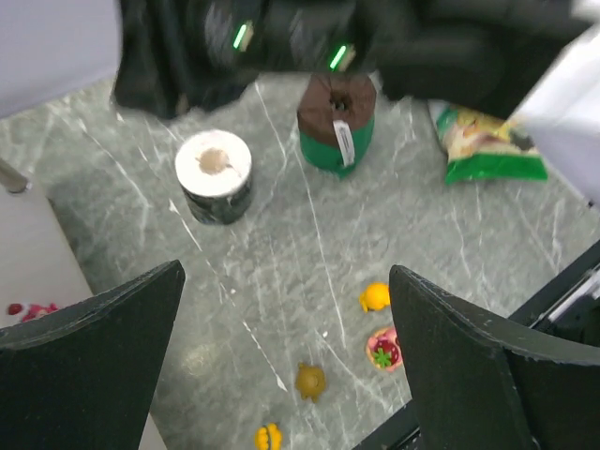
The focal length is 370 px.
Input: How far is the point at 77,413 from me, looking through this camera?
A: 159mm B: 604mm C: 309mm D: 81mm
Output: D
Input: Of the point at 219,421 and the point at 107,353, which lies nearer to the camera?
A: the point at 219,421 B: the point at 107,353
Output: B
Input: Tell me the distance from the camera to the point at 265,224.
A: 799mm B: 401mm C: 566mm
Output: C
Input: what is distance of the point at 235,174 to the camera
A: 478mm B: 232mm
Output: A
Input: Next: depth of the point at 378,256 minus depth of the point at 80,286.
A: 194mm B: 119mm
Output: B
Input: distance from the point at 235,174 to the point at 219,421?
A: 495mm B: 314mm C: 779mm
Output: B
